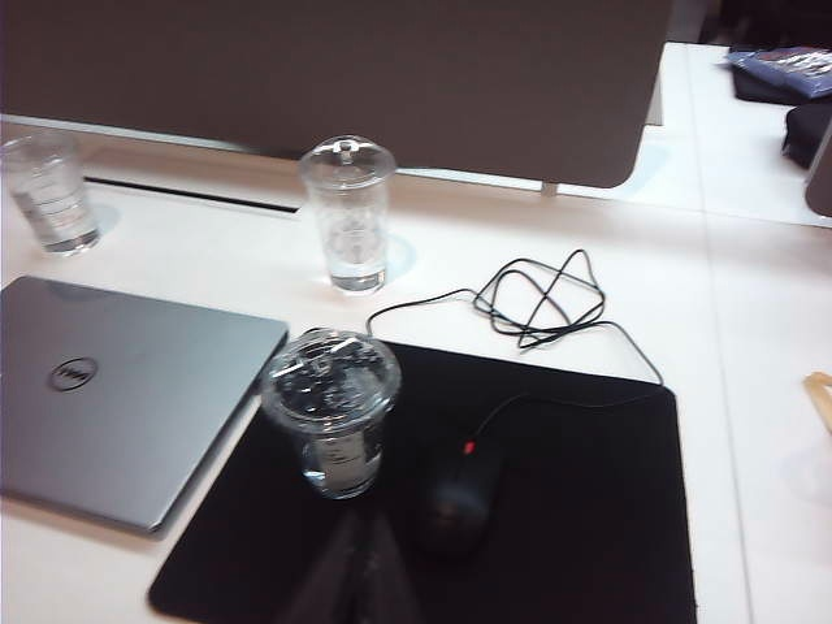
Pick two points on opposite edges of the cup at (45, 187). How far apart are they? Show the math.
Actual span ≈ 14.0 cm
Opposite edges: (32, 134), (63, 253)
Span in pixels = √((63 - 32)² + (253 - 134)²) = 123 px
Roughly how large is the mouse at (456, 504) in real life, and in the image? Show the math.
Actual span ≈ 9.8 cm
Opposite edges: (440, 555), (479, 438)
Span in pixels = √((479 - 440)² + (555 - 438)²) = 123 px
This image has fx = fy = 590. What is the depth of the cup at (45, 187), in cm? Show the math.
Distance = focal length · actual span / span in pixels = 590 · 14.0 / 123 = 67.2 cm
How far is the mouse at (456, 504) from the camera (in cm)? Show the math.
Distance = focal length · actual span / span in pixels = 590 · 9.8 / 123 = 47.0 cm
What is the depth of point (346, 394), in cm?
40.0
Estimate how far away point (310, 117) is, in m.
0.83
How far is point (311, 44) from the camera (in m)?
0.75
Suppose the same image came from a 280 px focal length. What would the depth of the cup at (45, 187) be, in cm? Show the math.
Distance = focal length · actual span / span in pixels = 280 · 14.0 / 123 = 31.9 cm
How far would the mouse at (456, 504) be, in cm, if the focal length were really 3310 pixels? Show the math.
Distance = focal length · actual span / span in pixels = 3310 · 9.8 / 123 = 263.7 cm
